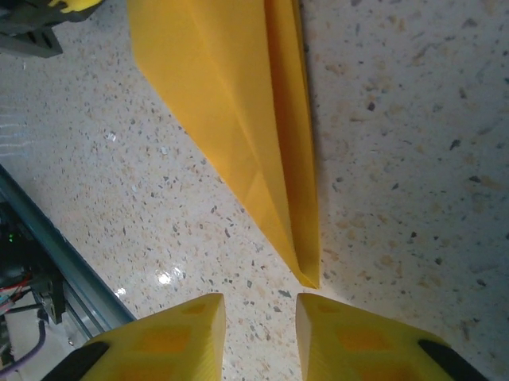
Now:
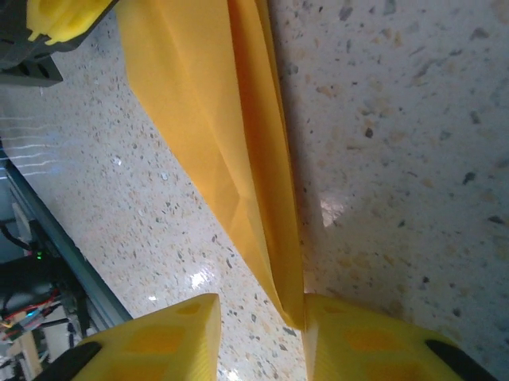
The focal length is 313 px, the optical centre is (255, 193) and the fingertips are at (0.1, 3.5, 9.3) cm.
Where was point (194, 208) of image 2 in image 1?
[194, 181]
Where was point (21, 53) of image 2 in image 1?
[38, 19]
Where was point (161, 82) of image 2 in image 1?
[173, 57]
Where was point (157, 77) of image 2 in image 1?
[169, 52]
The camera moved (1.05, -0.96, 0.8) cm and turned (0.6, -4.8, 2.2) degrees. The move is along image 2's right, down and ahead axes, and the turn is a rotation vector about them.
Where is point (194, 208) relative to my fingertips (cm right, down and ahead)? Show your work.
Match in image 1: (194, 181)
Lens distortion: small
Corrected for the turn = (194, 181) rotated by (-0.6, 4.8, -2.2) degrees = (221, 186)
Disparity in x = 221 - 194 = 27 px
Pixels from centre = 221 - 255 = -34 px
Depth = (focal length * move right - pixels from centre * move ahead) / disparity = (313 * 1.05 - (-34) * 0.8) / 27 = (328.65 - (-27.2)) / 27 = 355.85 / 27 = 13.2 cm
Right of the camera = (x - centre x) * depth / focal length = (194 - 255) * 13.2 / 313 = -2.6 cm
Down from the camera = (y - centre y) * depth / focal length = (208 - 193) * 13.2 / 313 = 0.6 cm
From the fingertips = (right, down, depth) - fingertips = (-2.6, 0.6, 13.2) - (0.1, 3.5, 9.3) = (-2.7, -2.9, 3.9) cm
Would closing now pinch that exact spot? no
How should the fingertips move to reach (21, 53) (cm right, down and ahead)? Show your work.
Match in image 1: (38, 19)
Lens distortion: small
Corrected for the turn = (38, 19) rotated by (-0.6, 4.8, -2.2) degrees = (70, 40)
Disparity in x = 70 - 21 = 49 px
Pixels from centre = 70 - 255 = -185 px
Depth = (focal length * move right - pixels from centre * move ahead) / disparity = (313 * 1.05 - (-185) * 0.8) / 49 = (328.65 - (-148)) / 49 = 476.65 / 49 = 9.7 cm
Right of the camera = (x - centre x) * depth / focal length = (21 - 255) * 9.7 / 313 = -7.3 cm
Down from the camera = (y - centre y) * depth / focal length = (53 - 193) * 9.7 / 313 = -4.3 cm
From the fingertips = (right, down, depth) - fingertips = (-7.3, -4.3, 9.7) - (0.1, 3.5, 9.3) = (-7.4, -7.8, 0.4) cm
Would closing now pinch that exact spot? no
